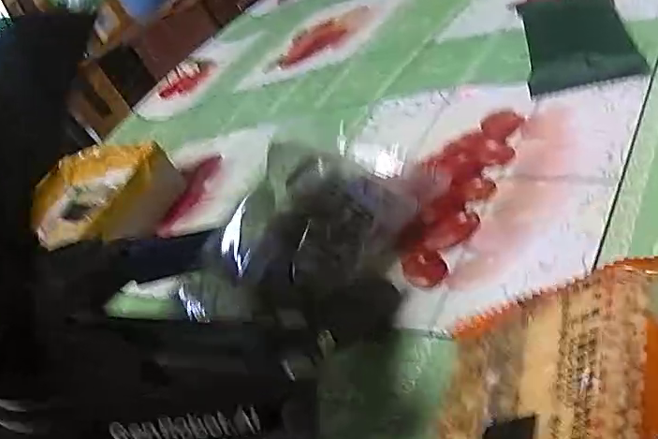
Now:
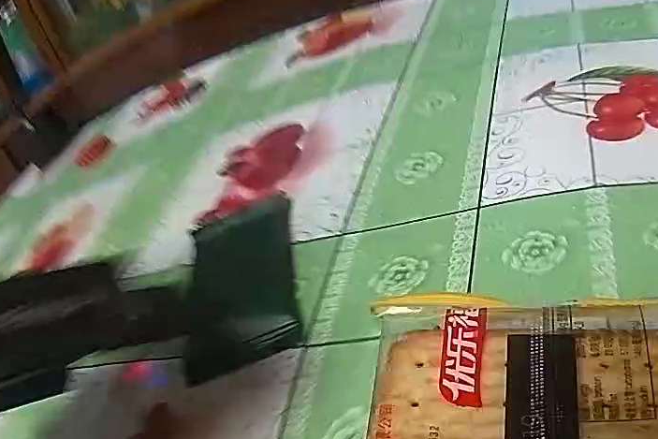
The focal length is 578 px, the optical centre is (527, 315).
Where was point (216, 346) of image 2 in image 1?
[560, 73]
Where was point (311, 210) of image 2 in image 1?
[633, 4]
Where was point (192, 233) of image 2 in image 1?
[515, 8]
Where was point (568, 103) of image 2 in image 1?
out of view
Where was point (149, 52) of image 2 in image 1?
out of view
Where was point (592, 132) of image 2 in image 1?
out of view
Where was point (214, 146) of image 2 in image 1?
out of view
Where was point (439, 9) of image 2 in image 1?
out of view
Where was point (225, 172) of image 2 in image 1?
out of view
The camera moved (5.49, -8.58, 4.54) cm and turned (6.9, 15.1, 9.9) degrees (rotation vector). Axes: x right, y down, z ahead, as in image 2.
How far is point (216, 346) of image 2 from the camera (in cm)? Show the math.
In image 1: (560, 73)
Lens distortion: too large to triangulate
Estimated depth: about 20.2 cm
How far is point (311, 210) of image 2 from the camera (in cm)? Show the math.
In image 1: (633, 4)
Lens distortion: too large to triangulate
Estimated depth: about 24.8 cm
